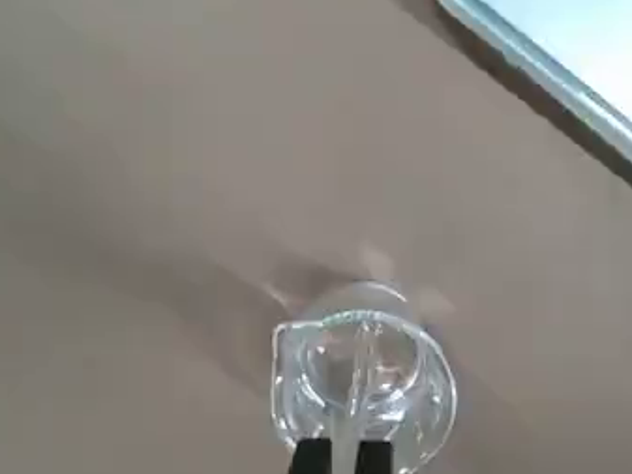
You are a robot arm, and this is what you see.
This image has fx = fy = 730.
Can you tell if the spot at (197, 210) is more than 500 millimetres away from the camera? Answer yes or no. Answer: no
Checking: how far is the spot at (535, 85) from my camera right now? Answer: Roughly 287 millimetres.
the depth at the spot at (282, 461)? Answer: That's 310 millimetres.
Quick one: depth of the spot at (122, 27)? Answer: It's 291 millimetres away.
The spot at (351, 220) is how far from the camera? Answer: 296 millimetres from the camera.
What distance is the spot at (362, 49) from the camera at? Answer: Close to 288 millimetres.
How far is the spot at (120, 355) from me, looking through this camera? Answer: The camera is 307 millimetres from the spot at (120, 355).
